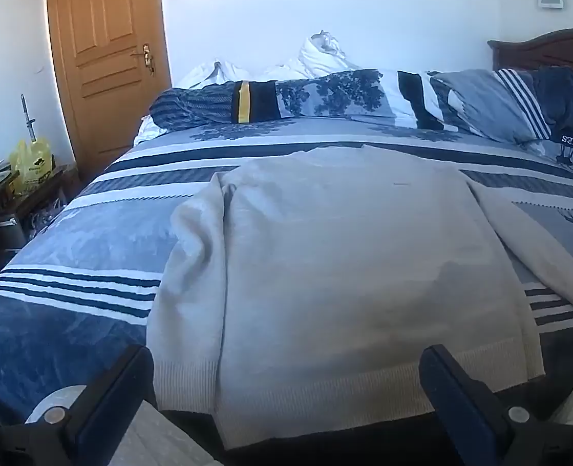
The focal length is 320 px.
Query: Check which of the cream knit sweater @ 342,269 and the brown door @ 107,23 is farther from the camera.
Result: The farther one is the brown door.
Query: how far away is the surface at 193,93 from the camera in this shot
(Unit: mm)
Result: Roughly 1096mm from the viewpoint.
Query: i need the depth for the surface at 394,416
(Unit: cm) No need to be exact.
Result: The camera is 23cm from the surface at 394,416.
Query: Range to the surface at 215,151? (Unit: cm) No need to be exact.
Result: That's 85cm.
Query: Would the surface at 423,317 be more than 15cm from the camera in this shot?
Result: Yes
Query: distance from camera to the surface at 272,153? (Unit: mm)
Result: I'd say 787mm.
